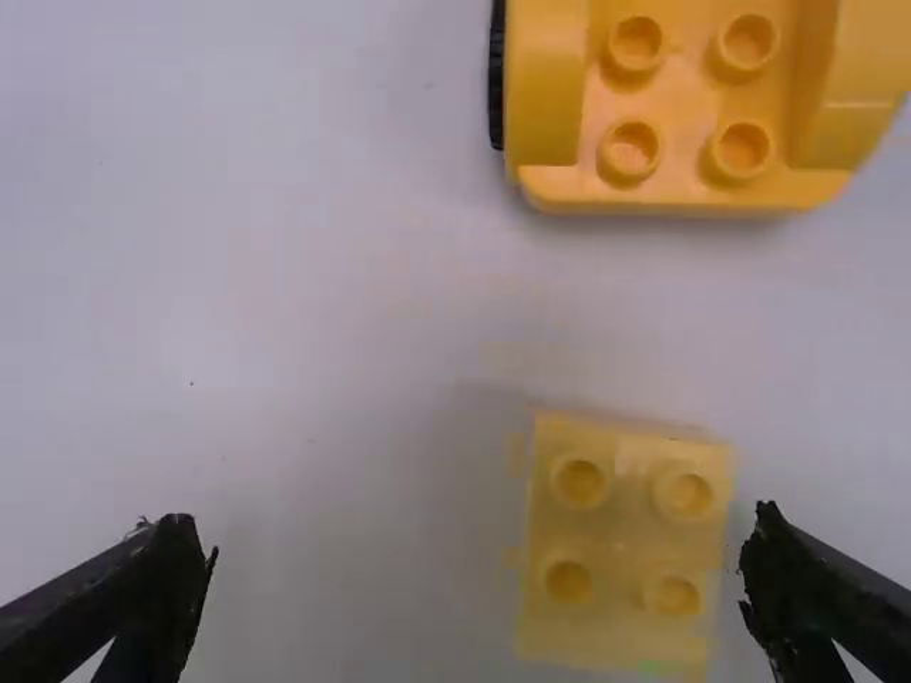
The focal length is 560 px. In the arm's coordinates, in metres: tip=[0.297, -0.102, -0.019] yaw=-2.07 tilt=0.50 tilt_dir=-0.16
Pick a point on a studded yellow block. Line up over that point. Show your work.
Studded yellow block: at (622, 547)
Going straight down, the gripper lands at: (486, 518)
Offset right in the image ≈ 0.025 m
Offset up in the image ≈ 0.002 m
Image right, in the arm's axes = (cos(yaw), sin(yaw)) = (cos(-2.07), sin(-2.07)) = (-0.479, -0.878)
Image up, in the arm's axes = (-sin(yaw), cos(yaw)) = (0.878, -0.479)
Move = offset right × image right + offset up × image up = 0.025 × (-0.479, -0.878) + 0.002 × (0.878, -0.479) = (-0.010, -0.023) m
New position = tip + move = (0.297, -0.102) + (-0.010, -0.023) = (0.287, -0.125) m
Length of the move = √((-0.010)² + (-0.023)²) = 0.025 m
Lined up before moving (within 0.02 m)? 0.025 ≥ 0.02, so no
